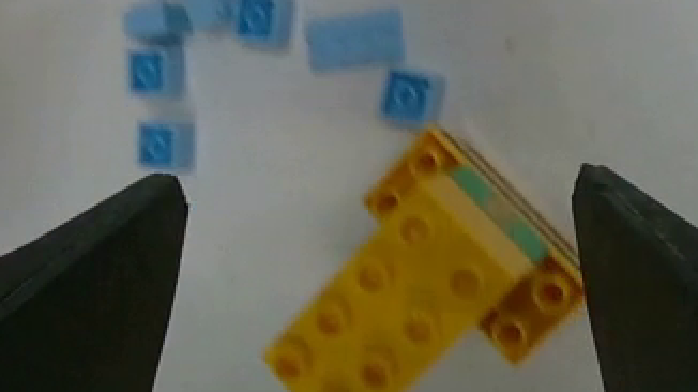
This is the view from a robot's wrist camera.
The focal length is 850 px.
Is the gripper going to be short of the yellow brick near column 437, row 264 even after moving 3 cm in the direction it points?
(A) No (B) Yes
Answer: A
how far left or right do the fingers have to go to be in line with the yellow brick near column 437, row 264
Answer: right: 1.2 cm
